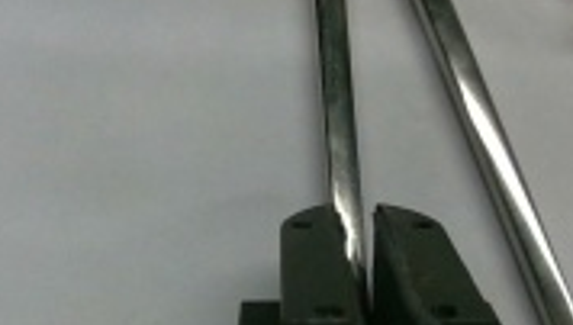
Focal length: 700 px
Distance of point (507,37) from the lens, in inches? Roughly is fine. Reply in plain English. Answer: Depth: 5 in.
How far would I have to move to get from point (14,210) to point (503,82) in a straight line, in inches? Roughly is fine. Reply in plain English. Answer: approx 3 in
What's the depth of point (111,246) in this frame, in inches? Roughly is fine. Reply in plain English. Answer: Point (111,246) sits about 4 in away.
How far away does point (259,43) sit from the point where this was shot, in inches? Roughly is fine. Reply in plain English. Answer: That's 5 in.
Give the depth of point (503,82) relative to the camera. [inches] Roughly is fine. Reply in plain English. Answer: Somewhere near 5 in.
